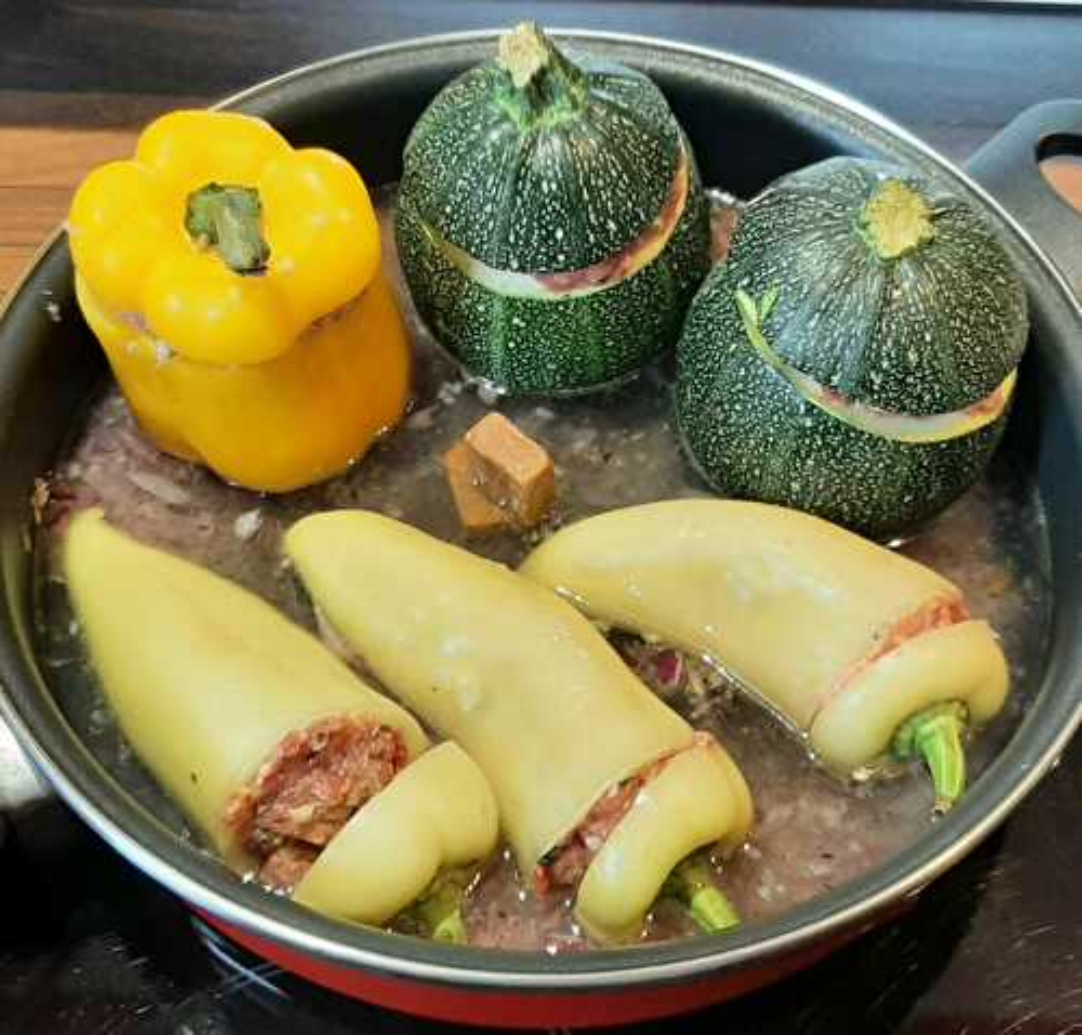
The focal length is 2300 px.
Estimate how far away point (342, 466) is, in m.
0.645
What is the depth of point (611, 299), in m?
0.623
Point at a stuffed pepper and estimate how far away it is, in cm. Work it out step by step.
Location: (795, 622)
Endpoints: (570, 527), (998, 709)
Apparent size = sqrt((998 - 570)^2 + (709 - 527)^2) = 465 px
Physical size ≈ 11.8 cm
Distance = focal length * physical size / apparent size = 2300 * 11.8 / 465 = 58.4 cm
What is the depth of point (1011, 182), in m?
0.670
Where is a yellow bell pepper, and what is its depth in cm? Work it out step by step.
Location: (243, 297)
Endpoints: (148, 128), (338, 470)
Apparent size = sqrt((338 - 148)^2 + (470 - 128)^2) = 391 px
Physical size ≈ 10.1 cm
Distance = focal length * physical size / apparent size = 2300 * 10.1 / 391 = 59.4 cm
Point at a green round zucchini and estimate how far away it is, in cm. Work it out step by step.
Location: (853, 349)
Endpoints: (784, 501), (927, 185)
Apparent size = sqrt((927 - 784)^2 + (501 - 185)^2) = 347 px
Physical size ≈ 8.9 cm
Distance = focal length * physical size / apparent size = 2300 * 8.9 / 347 = 59.0 cm
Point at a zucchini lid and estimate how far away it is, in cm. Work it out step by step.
Location: (881, 286)
Endpoints: (747, 206), (1015, 367)
Apparent size = sqrt((1015 - 747)^2 + (367 - 206)^2) = 313 px
Physical size ≈ 7.9 cm
Distance = focal length * physical size / apparent size = 2300 * 7.9 / 313 = 58.1 cm
